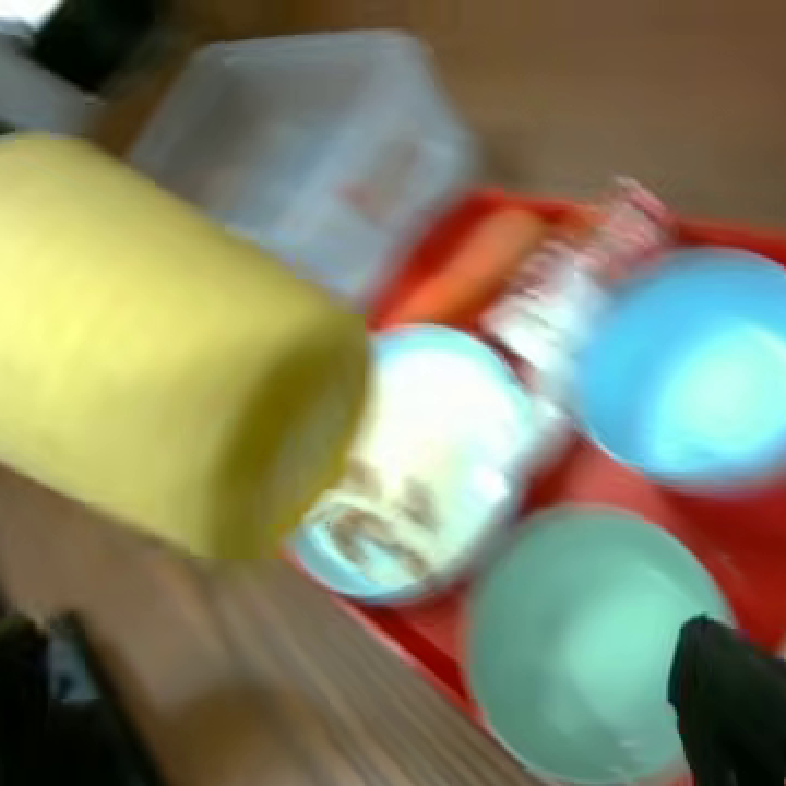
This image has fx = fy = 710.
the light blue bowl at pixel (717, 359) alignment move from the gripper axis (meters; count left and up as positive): (-0.189, -0.069)
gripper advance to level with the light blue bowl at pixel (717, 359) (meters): 0.277
